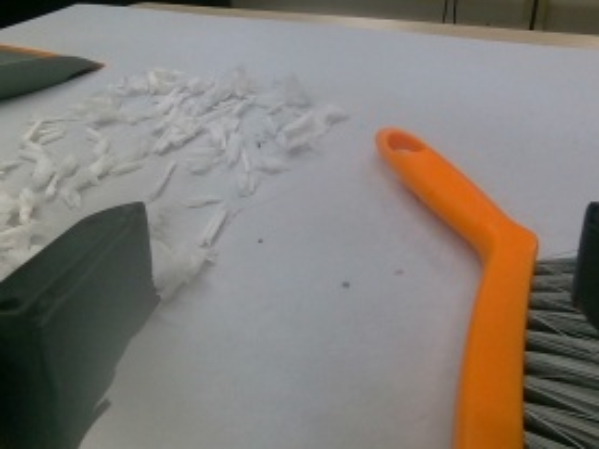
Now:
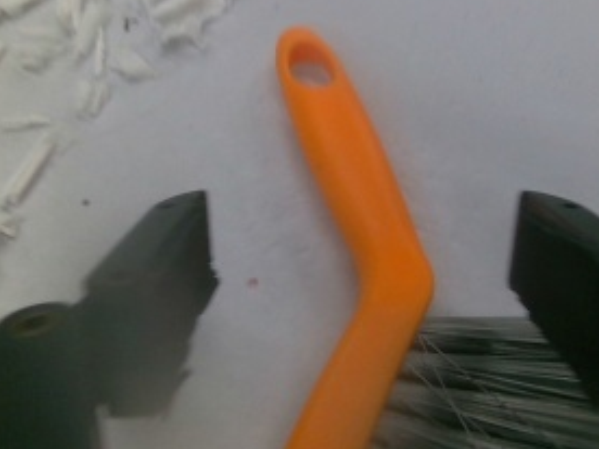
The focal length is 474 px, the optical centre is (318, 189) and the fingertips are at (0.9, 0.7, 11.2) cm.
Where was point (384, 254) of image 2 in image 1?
[495, 235]
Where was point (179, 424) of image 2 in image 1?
[373, 359]
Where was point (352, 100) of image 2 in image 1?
[439, 162]
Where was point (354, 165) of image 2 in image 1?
[455, 192]
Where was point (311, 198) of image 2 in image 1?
[425, 222]
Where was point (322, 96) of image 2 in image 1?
[417, 157]
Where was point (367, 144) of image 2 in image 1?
[459, 181]
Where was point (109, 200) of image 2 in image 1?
[277, 238]
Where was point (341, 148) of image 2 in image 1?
[442, 185]
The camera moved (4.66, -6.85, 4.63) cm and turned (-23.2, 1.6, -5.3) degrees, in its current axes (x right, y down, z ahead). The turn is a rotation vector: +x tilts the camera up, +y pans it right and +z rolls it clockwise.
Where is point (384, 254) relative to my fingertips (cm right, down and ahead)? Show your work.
In image 1: (495, 235)
Lens distortion: small
With the camera's turn undone = (495, 235) rotated by (23.2, -1.6, 5.3) degrees = (490, 55)
Parallax in y = 55 - 254 = -199 px
Pixels from centre = 55 - 189 = -134 px
Depth = (focal length × move down - pixels from centre × move ahead) / parallax = (474 × (-6.85) - (-134) × 4.63) / (-199) = (-3246.9 - (-620.42)) / (-199) = -2626.48 / (-199) = 13.2 cm
Right of the camera = (x - centre x) × depth / focal length = (384 - 318) × 13.2 / 474 = 1.8 cm
Down from the camera = (y - centre y) × depth / focal length = (254 - 189) × 13.2 / 474 = 1.8 cm
From the fingertips = (right, down, depth) - fingertips = (1.8, 1.8, 13.2) - (0.9, 0.7, 11.2) = (0.9, 1.1, 2.0) cm
Between the fingers? no
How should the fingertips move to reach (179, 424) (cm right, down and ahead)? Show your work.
In image 1: (373, 359)
Lens distortion: small
With the camera's turn undone = (373, 359) rotated by (23.2, -1.6, 5.3) degrees = (350, 164)
Parallax in y = 164 - 424 = -260 px
Pixels from centre = 164 - 189 = -25 px
Depth = (focal length × move down - pixels from centre × move ahead) / parallax = (474 × (-6.85) - (-25) × 4.63) / (-260) = (-3246.9 - (-115.75)) / (-260) = -3131.15 / (-260) = 12.0 cm
Right of the camera = (x - centre x) × depth / focal length = (179 - 318) × 12.0 / 474 = -3.5 cm
Down from the camera = (y - centre y) × depth / focal length = (424 - 189) × 12.0 / 474 = 5.9 cm
From the fingertips = (right, down, depth) - fingertips = (-3.5, 5.9, 12.0) - (0.9, 0.7, 11.2) = (-4.4, 5.2, 0.8) cm
Between the fingers? no
